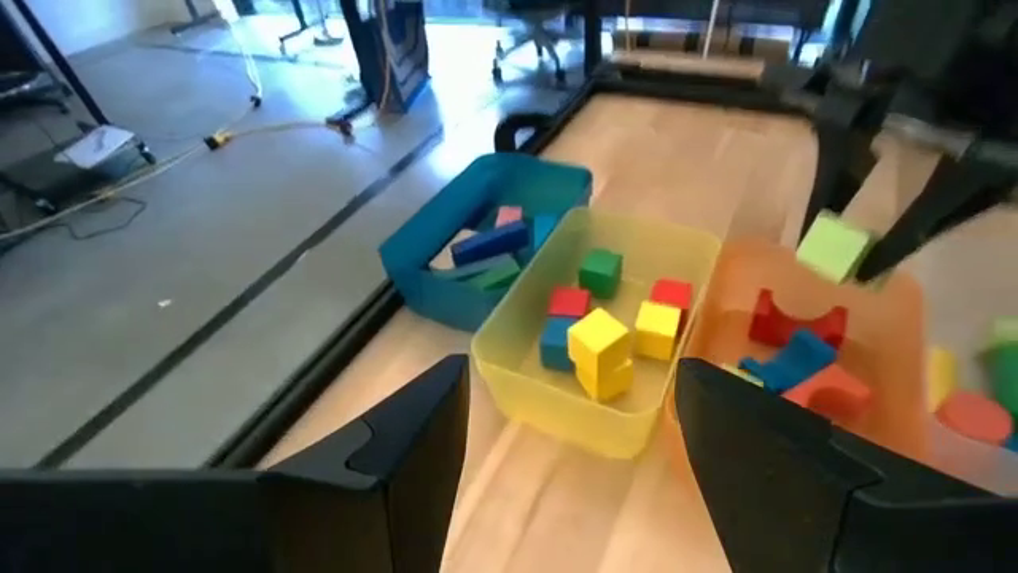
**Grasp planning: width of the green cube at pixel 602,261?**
Approximately 34 mm.

